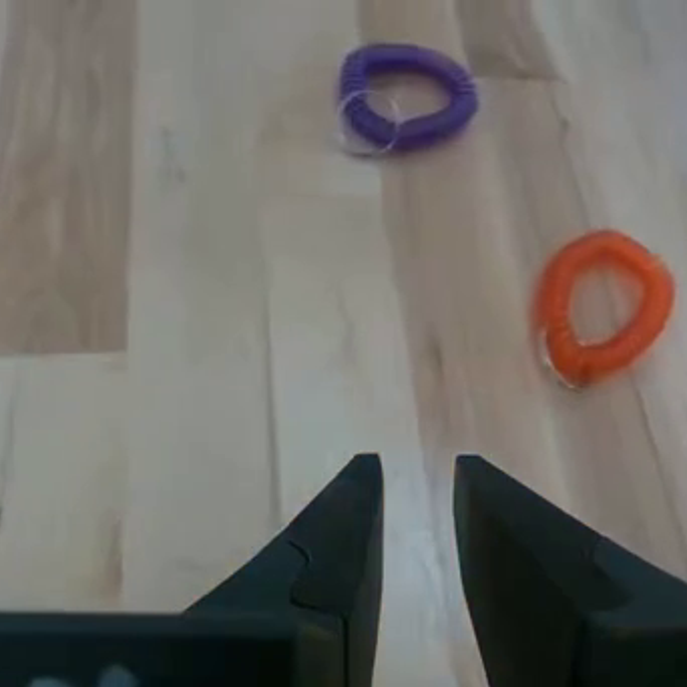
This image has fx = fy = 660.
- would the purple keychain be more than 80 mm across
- no
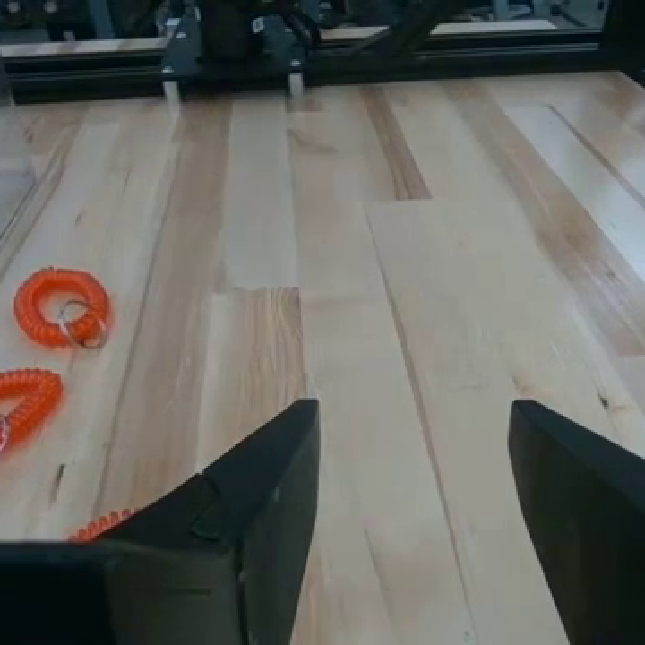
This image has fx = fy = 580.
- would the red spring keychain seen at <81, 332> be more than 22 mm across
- yes
